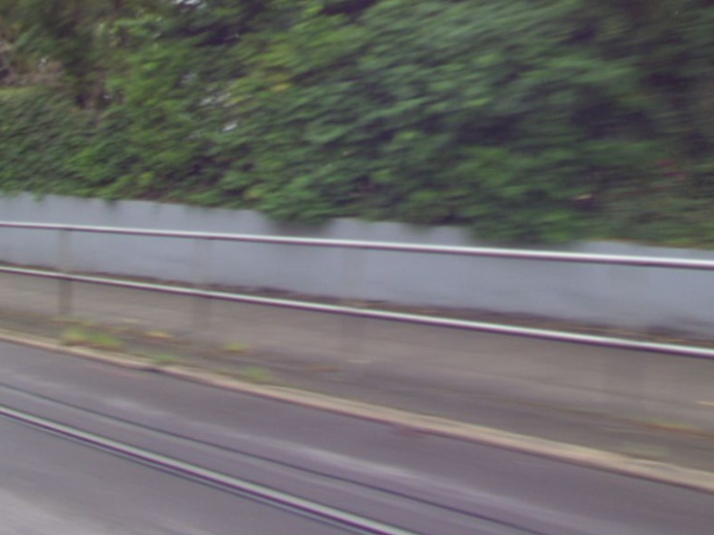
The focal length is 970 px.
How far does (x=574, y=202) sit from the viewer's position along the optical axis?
8.43 meters

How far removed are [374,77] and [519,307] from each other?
2.63 metres

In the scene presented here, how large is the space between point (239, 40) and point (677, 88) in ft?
16.2

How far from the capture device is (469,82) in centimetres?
857

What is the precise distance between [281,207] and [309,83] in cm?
133

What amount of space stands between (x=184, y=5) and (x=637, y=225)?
22.0 feet

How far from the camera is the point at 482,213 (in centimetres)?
875

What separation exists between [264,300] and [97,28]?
5266 mm

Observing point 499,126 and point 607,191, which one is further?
point 607,191

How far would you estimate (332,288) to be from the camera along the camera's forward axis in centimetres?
1010

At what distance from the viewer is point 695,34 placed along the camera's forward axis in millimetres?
7479

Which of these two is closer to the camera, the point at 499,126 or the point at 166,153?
the point at 499,126

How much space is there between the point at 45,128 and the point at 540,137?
839 cm

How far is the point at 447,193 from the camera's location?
29.6 ft

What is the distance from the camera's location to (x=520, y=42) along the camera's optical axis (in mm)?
8387

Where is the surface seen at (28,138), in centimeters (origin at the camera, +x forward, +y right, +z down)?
(1425, -486, -187)

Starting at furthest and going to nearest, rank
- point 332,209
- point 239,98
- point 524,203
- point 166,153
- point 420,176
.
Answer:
point 166,153, point 239,98, point 332,209, point 420,176, point 524,203

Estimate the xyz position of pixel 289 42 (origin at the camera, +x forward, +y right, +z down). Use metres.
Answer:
(10.38, -0.73, -2.39)

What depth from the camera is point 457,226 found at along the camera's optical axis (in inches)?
351

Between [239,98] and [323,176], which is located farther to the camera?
[239,98]

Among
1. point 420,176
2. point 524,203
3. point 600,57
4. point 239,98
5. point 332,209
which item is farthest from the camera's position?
point 239,98

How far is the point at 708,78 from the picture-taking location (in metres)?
7.49

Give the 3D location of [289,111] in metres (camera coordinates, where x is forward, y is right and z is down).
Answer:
(10.31, -0.73, -1.64)
